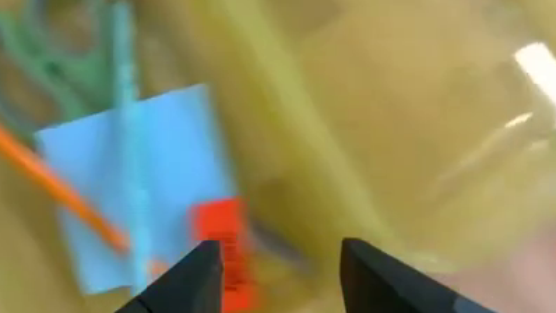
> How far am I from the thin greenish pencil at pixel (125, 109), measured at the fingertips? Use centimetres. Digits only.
11.9
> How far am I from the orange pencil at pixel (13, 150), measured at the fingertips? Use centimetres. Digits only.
15.2
